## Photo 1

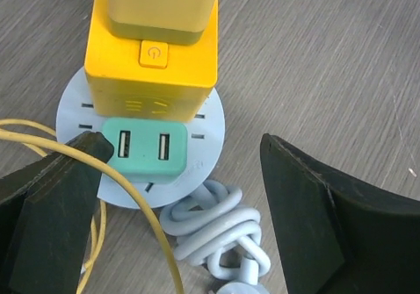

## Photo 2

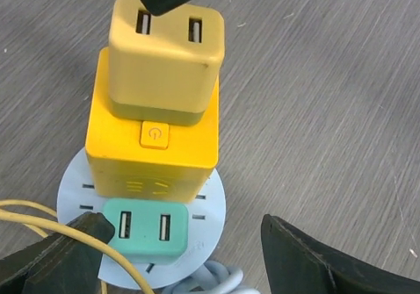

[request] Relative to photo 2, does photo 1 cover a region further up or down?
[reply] Down
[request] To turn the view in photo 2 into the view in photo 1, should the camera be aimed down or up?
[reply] Down
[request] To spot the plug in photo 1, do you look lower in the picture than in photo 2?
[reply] No
